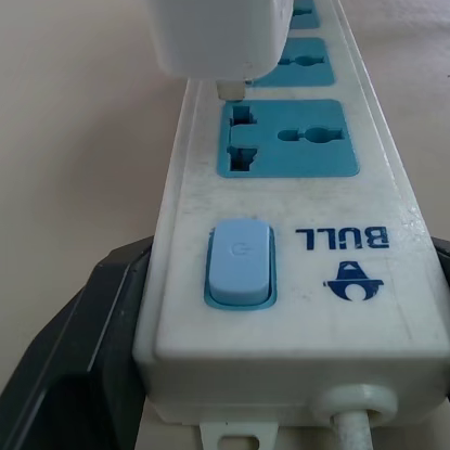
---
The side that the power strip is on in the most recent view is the right.
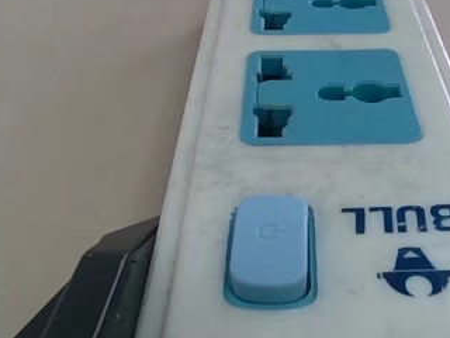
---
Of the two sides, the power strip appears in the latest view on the right.
